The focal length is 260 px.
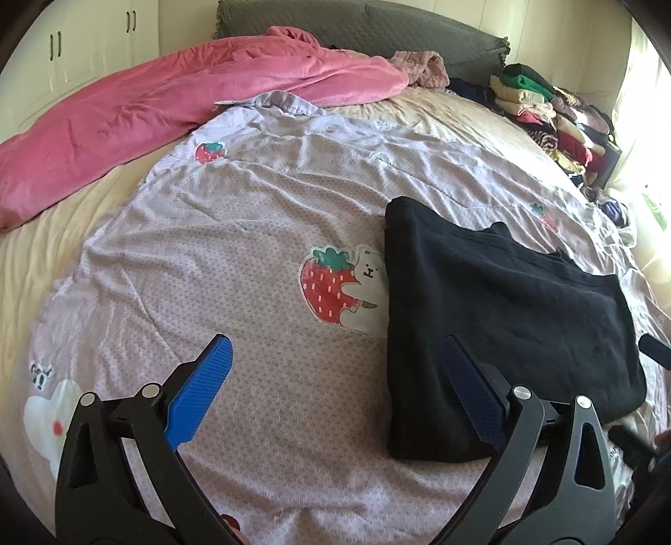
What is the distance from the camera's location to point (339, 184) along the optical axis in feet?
0.966

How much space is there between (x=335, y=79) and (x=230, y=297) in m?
0.697

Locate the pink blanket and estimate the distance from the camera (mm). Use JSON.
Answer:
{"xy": [167, 109], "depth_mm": 399}

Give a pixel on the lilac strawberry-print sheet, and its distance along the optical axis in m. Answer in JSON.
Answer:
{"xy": [235, 234], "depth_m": 0.227}

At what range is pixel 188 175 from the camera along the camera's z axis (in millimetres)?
303

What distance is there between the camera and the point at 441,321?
0.168 meters

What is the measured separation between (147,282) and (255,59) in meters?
0.635

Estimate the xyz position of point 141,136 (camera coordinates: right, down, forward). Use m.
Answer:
(-0.410, -0.277, 0.379)

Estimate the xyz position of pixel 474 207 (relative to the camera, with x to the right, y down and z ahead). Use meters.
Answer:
(0.190, -0.081, 0.308)

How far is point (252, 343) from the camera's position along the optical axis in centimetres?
17.0

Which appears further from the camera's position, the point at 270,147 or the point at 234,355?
the point at 270,147

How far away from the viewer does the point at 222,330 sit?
173mm

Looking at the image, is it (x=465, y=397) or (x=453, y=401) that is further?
(x=453, y=401)

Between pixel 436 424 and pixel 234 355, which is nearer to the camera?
pixel 436 424

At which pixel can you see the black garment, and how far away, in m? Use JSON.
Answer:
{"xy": [503, 318], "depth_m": 0.173}

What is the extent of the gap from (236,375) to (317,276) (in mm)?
101

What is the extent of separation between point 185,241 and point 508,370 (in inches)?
11.58

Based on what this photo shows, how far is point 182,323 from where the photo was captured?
0.171 m

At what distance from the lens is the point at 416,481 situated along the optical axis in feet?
0.370

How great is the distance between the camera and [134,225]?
0.228 m

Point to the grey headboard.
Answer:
(369, 29)
